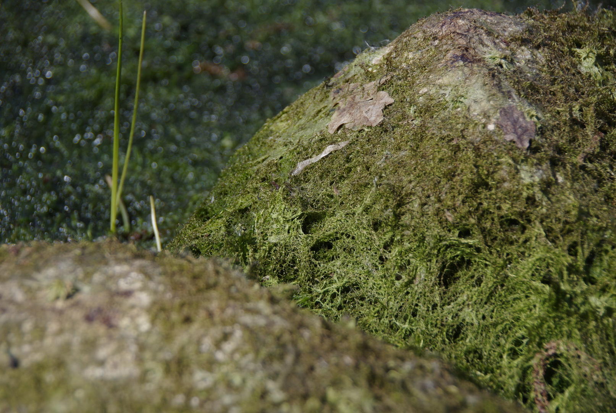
(1) The reddish-brown leaf fragment located at (359, 106) and the spot at pixel (438, 212): which one is nearer to the camera?
Solution: spot at pixel (438, 212)
(2) Hey, which is nearer the camera, the spot at pixel (601, 344) or the spot at pixel (126, 229)?
Solution: spot at pixel (601, 344)
(3) What's the distance from my viewpoint to the spot at pixel (474, 324)? [mm] Roughly is fine.
Solution: 248
